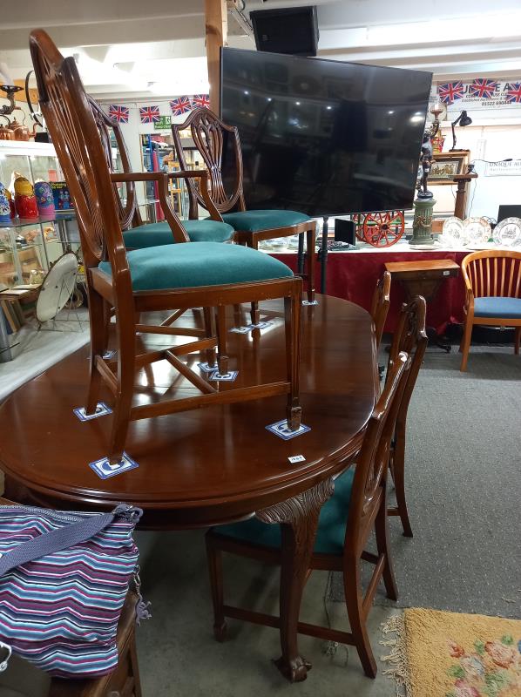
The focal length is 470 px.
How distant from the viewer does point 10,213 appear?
88.0 inches

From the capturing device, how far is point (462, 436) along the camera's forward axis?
99.7 inches

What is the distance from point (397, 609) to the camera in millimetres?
1508

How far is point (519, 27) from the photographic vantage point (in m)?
5.27

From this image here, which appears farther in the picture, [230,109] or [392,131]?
[392,131]

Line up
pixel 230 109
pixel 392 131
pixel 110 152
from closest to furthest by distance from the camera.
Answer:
1. pixel 110 152
2. pixel 230 109
3. pixel 392 131

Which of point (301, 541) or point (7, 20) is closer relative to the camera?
point (301, 541)

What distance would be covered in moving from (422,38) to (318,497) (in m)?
6.33

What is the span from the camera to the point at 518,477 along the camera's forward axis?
2.16m

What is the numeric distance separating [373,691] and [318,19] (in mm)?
5958

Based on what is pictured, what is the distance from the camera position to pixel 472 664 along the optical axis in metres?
1.32

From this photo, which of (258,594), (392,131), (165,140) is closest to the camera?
(258,594)

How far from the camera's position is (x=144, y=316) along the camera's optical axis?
2.58 meters

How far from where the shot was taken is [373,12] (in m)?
5.01

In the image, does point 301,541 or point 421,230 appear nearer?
point 301,541

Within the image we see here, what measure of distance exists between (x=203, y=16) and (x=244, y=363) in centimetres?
466

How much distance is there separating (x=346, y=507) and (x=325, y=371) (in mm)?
484

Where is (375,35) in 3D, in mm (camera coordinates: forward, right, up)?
(5629, 1388, 3766)

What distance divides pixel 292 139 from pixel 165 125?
251 inches

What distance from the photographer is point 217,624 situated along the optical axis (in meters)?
1.39

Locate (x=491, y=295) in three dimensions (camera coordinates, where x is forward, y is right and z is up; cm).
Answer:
(396, 195, 45)

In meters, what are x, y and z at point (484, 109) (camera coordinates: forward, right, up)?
(7.72, 3.70, 3.94)

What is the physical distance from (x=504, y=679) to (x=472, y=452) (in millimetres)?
1227
